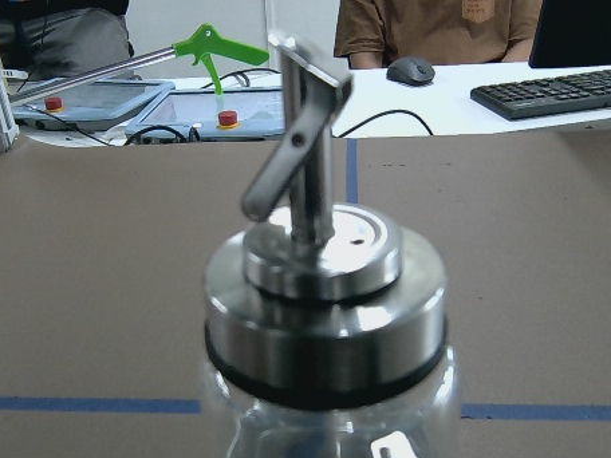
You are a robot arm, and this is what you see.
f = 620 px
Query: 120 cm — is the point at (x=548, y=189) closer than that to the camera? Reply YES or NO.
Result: YES
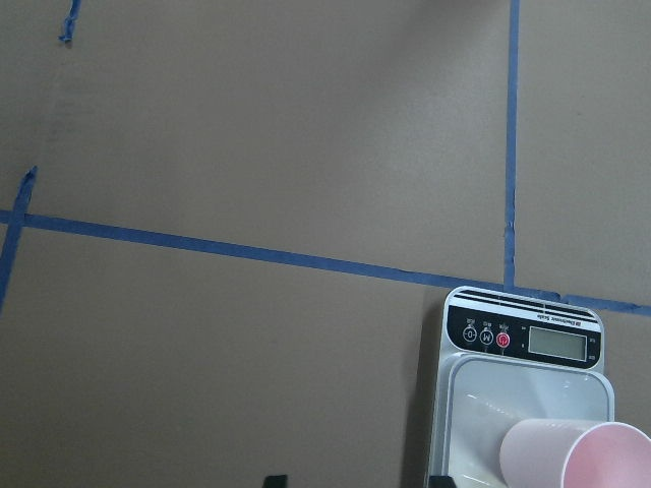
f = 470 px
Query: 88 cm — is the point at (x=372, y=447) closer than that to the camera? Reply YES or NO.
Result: YES
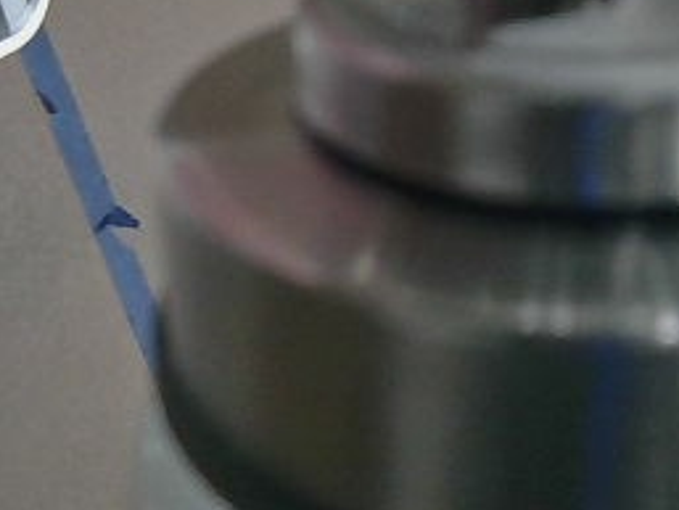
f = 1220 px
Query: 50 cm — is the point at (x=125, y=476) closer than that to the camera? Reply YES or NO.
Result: YES
